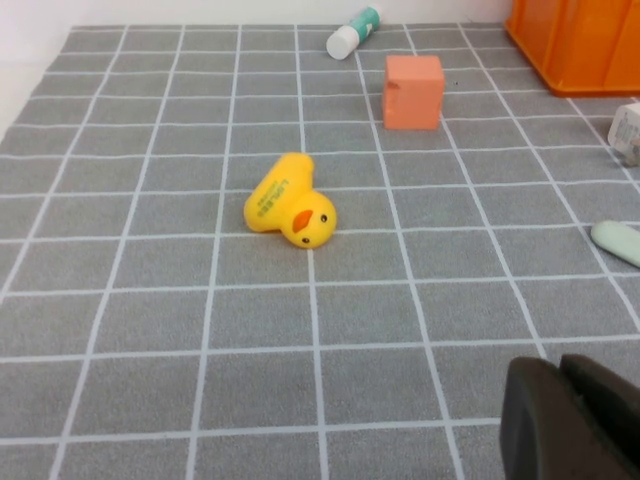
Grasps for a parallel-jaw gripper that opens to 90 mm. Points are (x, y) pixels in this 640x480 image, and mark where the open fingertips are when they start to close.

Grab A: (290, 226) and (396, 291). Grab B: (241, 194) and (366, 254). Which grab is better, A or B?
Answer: B

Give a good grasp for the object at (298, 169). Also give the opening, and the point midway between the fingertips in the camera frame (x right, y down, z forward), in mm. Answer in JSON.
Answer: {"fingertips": [[225, 223], [355, 221]], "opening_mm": 69, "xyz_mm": [-14, -14, 319]}

